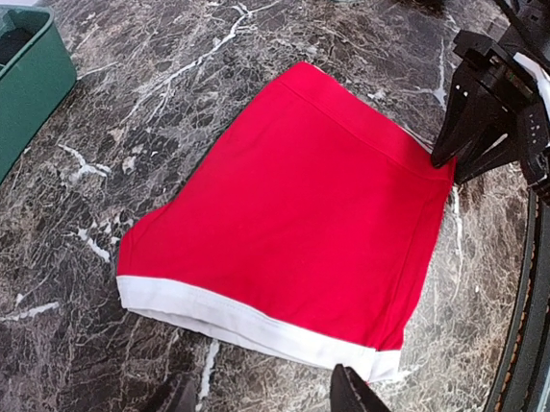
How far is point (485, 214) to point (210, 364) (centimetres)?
24.0 centimetres
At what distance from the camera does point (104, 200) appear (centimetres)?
23.2 centimetres
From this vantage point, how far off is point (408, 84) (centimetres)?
28.6 centimetres
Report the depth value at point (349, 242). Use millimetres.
217 millimetres
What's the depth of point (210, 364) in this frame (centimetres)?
19.2 centimetres
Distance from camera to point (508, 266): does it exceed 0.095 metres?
yes
